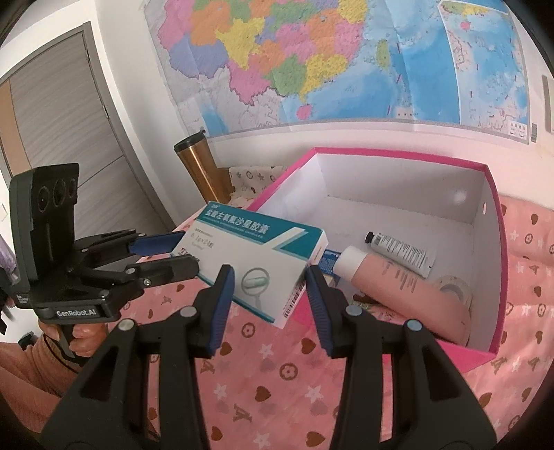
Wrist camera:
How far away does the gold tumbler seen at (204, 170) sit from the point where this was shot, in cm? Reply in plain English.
Approximately 48.8 cm.

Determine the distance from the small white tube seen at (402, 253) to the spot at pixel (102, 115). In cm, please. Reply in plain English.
About 155.3 cm, straight-line.

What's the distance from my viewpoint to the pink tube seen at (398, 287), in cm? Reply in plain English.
16.1 cm or so.

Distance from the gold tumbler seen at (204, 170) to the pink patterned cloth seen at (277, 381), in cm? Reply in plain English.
approx 45.4 cm

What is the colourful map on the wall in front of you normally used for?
A map is normally used to find places and see where they are in relation to each other.

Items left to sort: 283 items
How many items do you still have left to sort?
I still have 283 items left to sort.

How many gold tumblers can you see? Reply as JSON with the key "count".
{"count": 1}

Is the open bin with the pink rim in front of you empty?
No, the bin has several items in it.

